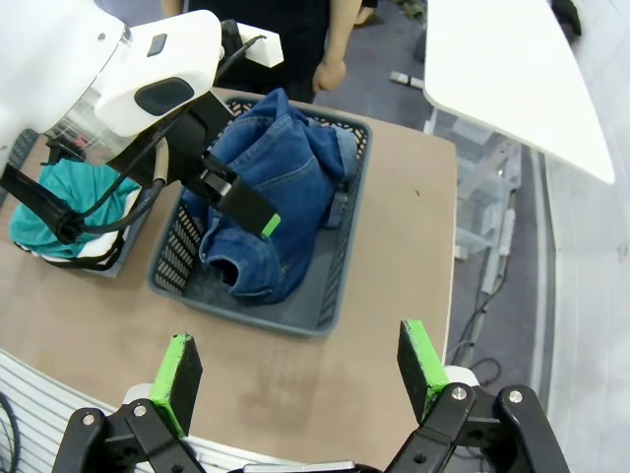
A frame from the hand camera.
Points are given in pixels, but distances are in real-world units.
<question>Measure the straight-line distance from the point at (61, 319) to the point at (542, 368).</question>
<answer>177.6 cm</answer>
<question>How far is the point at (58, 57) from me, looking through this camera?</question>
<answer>13.3 cm</answer>
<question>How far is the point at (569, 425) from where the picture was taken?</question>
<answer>108.2 cm</answer>
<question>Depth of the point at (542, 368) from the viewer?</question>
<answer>136.3 cm</answer>
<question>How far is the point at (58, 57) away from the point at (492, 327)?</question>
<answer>170.0 cm</answer>
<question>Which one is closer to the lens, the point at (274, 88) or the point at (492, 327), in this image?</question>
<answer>the point at (274, 88)</answer>
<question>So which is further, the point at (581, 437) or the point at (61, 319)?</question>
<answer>the point at (581, 437)</answer>
